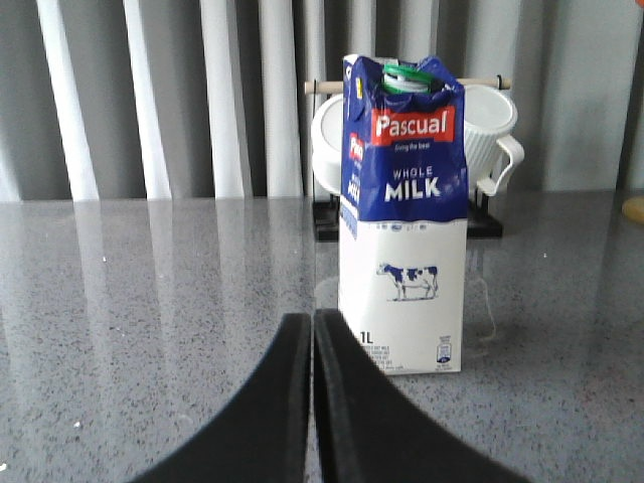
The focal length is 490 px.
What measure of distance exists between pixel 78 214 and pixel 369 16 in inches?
19.62

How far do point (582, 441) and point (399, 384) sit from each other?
103mm

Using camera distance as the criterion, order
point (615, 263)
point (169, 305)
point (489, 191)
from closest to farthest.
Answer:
point (169, 305)
point (615, 263)
point (489, 191)

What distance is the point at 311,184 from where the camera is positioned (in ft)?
2.586

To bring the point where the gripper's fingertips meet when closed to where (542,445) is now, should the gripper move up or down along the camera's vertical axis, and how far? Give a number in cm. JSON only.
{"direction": "down", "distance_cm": 8.7}

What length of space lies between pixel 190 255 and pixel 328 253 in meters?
0.154

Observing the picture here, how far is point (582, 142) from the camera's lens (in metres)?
0.776

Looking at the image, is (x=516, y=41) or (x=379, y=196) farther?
(x=516, y=41)

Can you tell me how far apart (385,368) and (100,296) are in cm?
27.9

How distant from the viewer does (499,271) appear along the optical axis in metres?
0.498

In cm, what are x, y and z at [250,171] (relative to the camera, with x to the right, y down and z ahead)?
(-11.6, -8.0, 80.0)

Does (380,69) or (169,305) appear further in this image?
(169,305)

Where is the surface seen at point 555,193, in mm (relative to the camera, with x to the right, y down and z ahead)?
(365, -43, 778)

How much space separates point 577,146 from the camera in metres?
0.779

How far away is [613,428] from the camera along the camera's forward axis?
27.9 centimetres

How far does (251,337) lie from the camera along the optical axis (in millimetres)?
380

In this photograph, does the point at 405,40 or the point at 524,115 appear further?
the point at 524,115

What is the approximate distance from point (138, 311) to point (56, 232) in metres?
0.276

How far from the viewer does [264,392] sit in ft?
0.257

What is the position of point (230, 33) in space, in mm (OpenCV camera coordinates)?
(-131, -271, 721)

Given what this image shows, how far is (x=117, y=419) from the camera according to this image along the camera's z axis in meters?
0.295

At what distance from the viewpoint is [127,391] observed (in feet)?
1.051

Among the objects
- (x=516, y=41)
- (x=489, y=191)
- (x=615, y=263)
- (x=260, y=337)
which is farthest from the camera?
(x=516, y=41)

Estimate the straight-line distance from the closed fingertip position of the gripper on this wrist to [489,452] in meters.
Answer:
0.196

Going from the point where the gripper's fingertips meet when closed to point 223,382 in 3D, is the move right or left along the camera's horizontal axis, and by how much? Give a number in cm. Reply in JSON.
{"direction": "left", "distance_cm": 6.3}

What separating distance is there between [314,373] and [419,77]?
0.222 metres

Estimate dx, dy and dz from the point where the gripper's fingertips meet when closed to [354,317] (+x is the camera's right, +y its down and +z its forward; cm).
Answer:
(2.2, 2.9, 20.5)
